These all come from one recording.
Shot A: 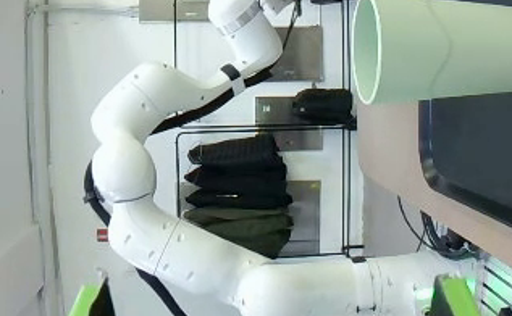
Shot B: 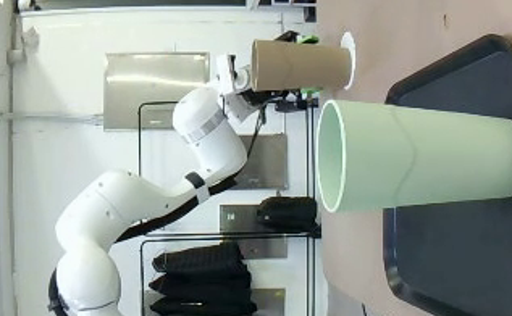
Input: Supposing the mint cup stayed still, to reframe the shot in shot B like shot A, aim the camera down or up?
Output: Down
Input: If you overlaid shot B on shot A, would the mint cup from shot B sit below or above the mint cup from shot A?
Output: Below
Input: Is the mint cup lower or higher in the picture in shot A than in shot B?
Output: Higher
